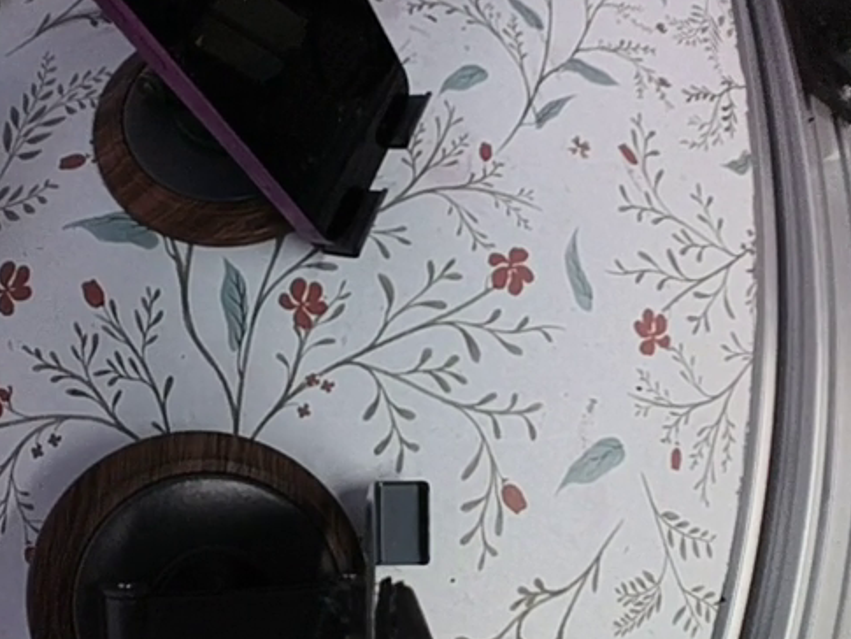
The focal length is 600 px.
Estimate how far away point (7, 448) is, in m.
0.153
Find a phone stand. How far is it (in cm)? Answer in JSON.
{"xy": [190, 604], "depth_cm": 11.6}
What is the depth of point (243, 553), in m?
0.136
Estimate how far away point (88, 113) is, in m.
0.190
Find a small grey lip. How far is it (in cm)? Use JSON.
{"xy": [400, 522], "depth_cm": 15.8}
